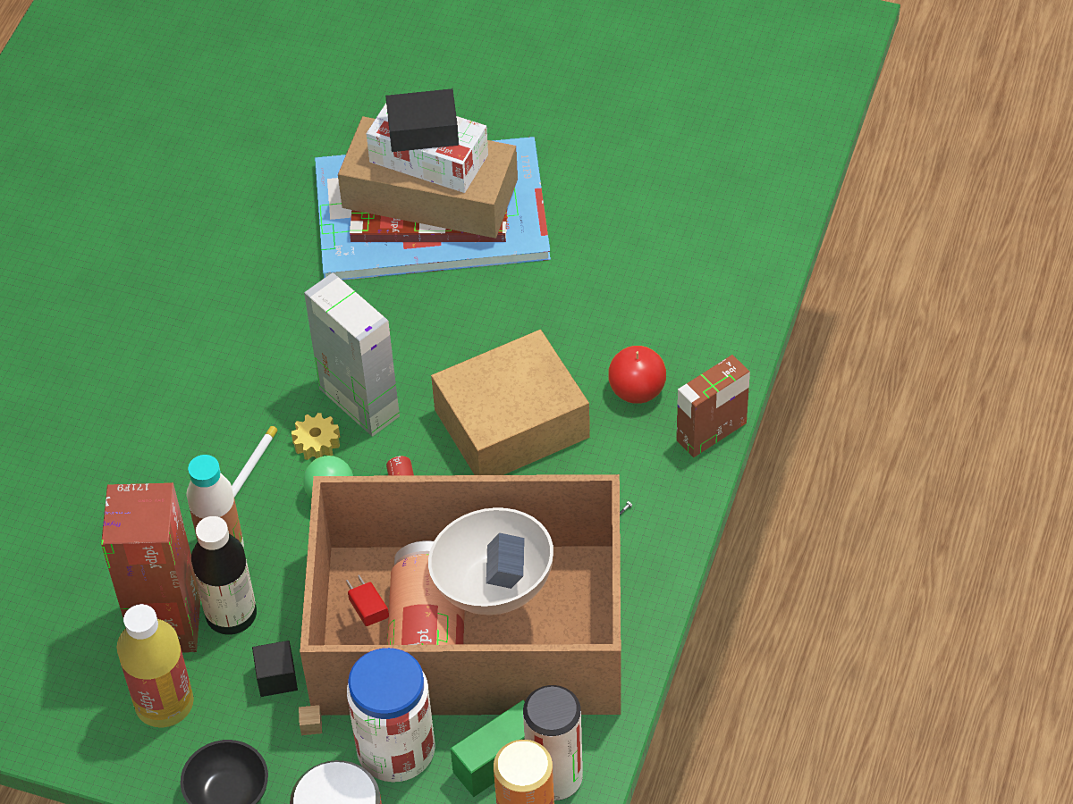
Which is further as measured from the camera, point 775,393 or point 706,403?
point 775,393

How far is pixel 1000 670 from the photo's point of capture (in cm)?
330.0

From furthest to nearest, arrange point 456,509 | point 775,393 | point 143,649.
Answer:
point 775,393
point 456,509
point 143,649

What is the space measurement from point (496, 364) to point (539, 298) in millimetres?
156

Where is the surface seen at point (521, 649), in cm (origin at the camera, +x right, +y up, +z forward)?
(-1.4, -23.2, 240.8)

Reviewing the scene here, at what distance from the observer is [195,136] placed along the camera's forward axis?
296.5 centimetres

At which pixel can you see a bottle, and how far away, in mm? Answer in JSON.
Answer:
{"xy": [223, 578], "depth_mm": 2484}

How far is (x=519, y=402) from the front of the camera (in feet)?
8.69

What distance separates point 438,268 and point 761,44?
49.9 centimetres

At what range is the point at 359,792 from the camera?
241.9 cm

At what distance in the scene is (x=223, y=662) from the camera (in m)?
2.55

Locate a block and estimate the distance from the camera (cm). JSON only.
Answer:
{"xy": [505, 560], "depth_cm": 248.4}

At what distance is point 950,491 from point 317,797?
131.9 cm

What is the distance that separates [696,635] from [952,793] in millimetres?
387

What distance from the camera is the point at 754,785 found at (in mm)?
3211

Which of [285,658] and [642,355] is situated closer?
[285,658]

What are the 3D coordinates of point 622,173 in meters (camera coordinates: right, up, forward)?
(0.097, 0.258, 2.913)

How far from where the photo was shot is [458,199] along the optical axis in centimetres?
278.7

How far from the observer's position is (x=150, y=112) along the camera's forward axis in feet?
9.81
